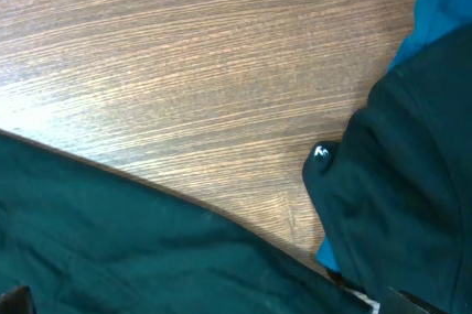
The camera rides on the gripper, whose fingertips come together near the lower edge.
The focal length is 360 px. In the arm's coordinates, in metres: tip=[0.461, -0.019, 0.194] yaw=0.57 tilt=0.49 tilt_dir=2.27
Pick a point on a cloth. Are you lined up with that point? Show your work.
Cloth: at (168, 294)
Going straight down, the gripper lands at: (232, 230)
Error right in the image ≈ -0.053 m
Error up in the image ≈ -0.055 m
Image right, in the arm's axes = (cos(yaw), sin(yaw)) = (cos(0.57), sin(0.57)) = (0.842, 0.540)
Image up, in the arm's axes = (-sin(yaw), cos(yaw)) = (-0.540, 0.842)
Move = error right * image right + error up * image up = -0.053 * (0.842, 0.540) + (-0.055) * (-0.540, 0.842) = (-0.015, -0.075) m
Goal = tip + move = (0.461, -0.019) + (-0.015, -0.075) = (0.446, -0.094) m
Distance to move = sqrt((-0.015)^2 + (-0.075)^2) = 0.076 m
Lined up (within 0.02 m)? 0.076 >= 0.02, so no
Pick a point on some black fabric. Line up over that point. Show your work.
Black fabric: at (425, 215)
Going straight down, the gripper lands at: (232, 230)
Error right in the image ≈ 0.141 m
Error up in the image ≈ 0.015 m
Image right, in the arm's axes = (cos(yaw), sin(yaw)) = (cos(0.57), sin(0.57)) = (0.842, 0.540)
Image up, in the arm's axes = (-sin(yaw), cos(yaw)) = (-0.540, 0.842)
Move = error right * image right + error up * image up = 0.141 * (0.842, 0.540) + 0.015 * (-0.540, 0.842) = (0.111, 0.089) m
Goal = tip + move = (0.461, -0.019) + (0.111, 0.089) = (0.572, 0.070) m
Distance to move = sqrt(0.111^2 + 0.089^2) = 0.142 m
Lined up before moving (within 0.02 m)? 0.142 >= 0.02, so no
